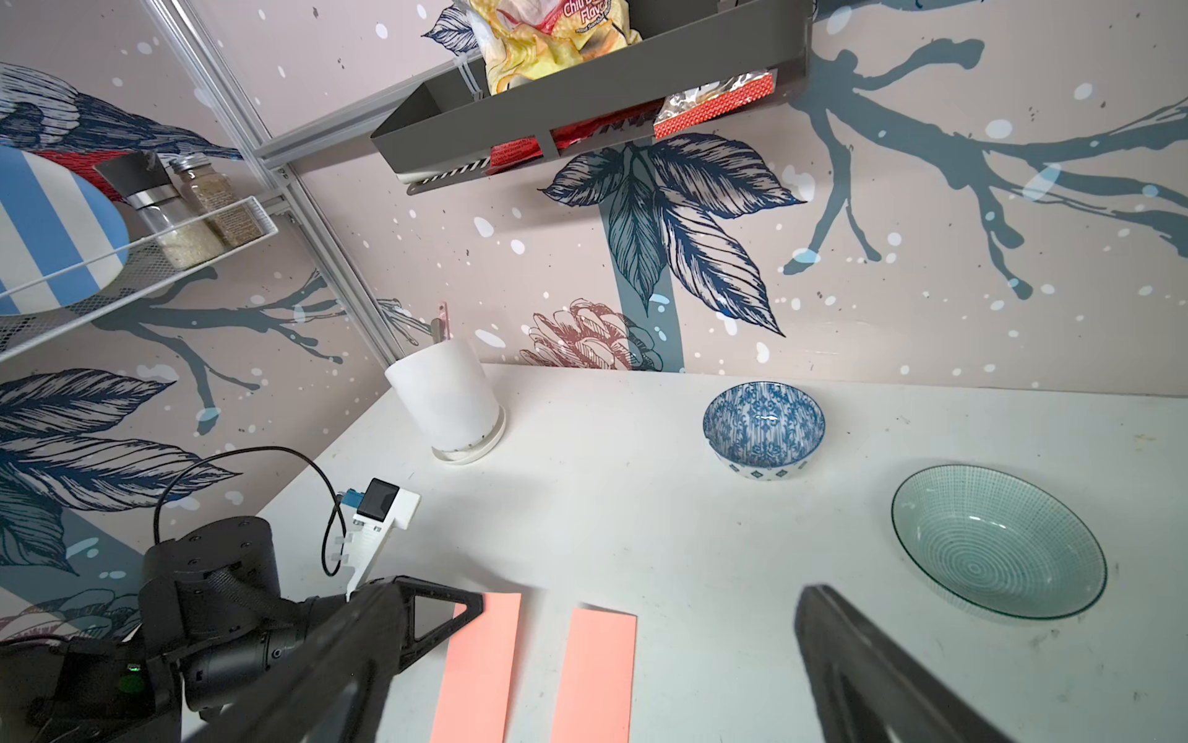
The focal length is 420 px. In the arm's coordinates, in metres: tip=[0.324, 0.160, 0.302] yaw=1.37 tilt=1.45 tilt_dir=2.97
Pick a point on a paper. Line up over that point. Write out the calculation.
Paper: at (591, 718)
Where the gripper would land: below the picture
Offset right in the picture ≈ -0.076 m
Offset up in the picture ≈ 0.078 m
Picture right, in the arm's axes = (cos(yaw), sin(yaw)) = (cos(1.37), sin(1.37)) = (0.199, 0.980)
Picture up, in the arm's axes = (-sin(yaw), cos(yaw)) = (-0.980, 0.199)
Move = offset right · picture right + offset up · picture up = -0.076 · (0.199, 0.980) + 0.078 · (-0.980, 0.199) = (-0.092, -0.059) m
Target = tip + move = (0.324, 0.160) + (-0.092, -0.059) = (0.232, 0.101) m
Length of the move = √((-0.092)² + (-0.059)²) = 0.109 m
Lined up before the move (within 0.02 m)? 0.109 ≥ 0.02, so no
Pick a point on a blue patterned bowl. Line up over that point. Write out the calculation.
Blue patterned bowl: at (765, 421)
Where the gripper would land: below the picture
Offset right in the picture ≈ 0.134 m
Offset up in the picture ≈ 0.319 m
Picture right, in the arm's axes = (cos(yaw), sin(yaw)) = (cos(1.37), sin(1.37)) = (0.199, 0.980)
Picture up, in the arm's axes = (-sin(yaw), cos(yaw)) = (-0.980, 0.199)
Move = offset right · picture right + offset up · picture up = 0.134 · (0.199, 0.980) + 0.319 · (-0.980, 0.199) = (-0.286, 0.195) m
Target = tip + move = (0.324, 0.160) + (-0.286, 0.195) = (0.038, 0.355) m
Length of the move = √((-0.286)² + 0.195²) = 0.346 m
Lined up before the move (within 0.02 m)? 0.346 ≥ 0.02, so no
